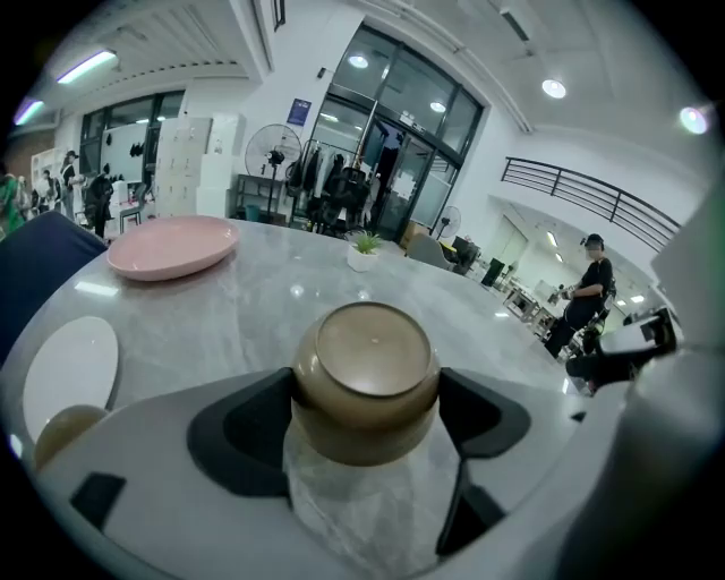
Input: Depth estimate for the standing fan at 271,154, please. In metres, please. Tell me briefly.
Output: Roughly 1.54 metres from the viewpoint.
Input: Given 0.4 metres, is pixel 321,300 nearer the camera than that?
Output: Yes.
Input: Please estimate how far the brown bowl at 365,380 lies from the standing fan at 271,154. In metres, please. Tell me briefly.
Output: approx 2.45 metres
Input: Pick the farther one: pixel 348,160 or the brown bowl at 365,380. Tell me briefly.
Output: Pixel 348,160, I'd say.
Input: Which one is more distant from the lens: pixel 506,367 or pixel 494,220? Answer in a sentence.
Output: Pixel 494,220 is more distant.
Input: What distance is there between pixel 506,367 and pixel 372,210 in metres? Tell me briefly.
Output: Approximately 3.81 metres.
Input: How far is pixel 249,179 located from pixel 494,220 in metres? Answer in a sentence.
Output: I'd say 6.15 metres.
